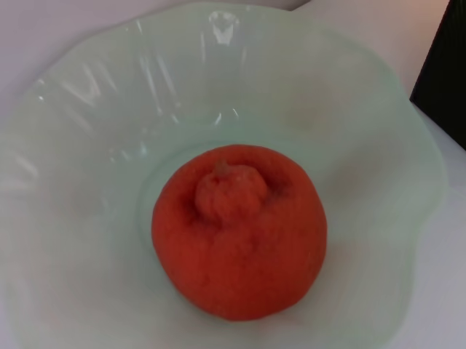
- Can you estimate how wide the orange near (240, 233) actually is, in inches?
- Somewhere near 3.1 inches.
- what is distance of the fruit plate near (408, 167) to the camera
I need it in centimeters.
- I'd say 21.3 centimeters.
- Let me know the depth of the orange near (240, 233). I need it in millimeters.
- I'd say 184 millimeters.
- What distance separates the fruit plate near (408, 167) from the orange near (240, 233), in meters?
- Best guess: 0.090 meters.
